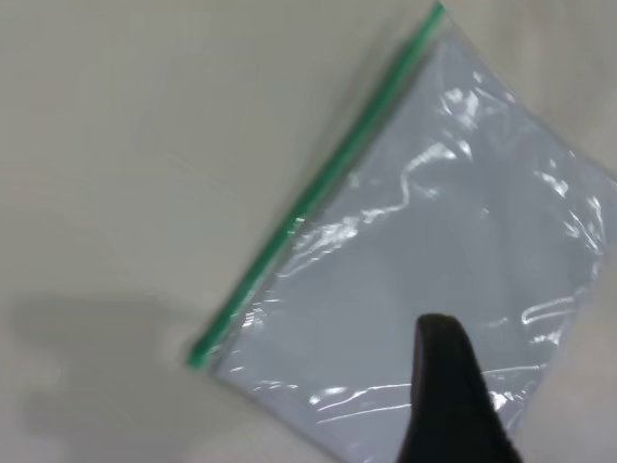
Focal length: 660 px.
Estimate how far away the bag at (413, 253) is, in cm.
52.0
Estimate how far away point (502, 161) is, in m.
0.52
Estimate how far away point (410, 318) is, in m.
0.50
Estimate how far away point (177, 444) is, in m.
0.45
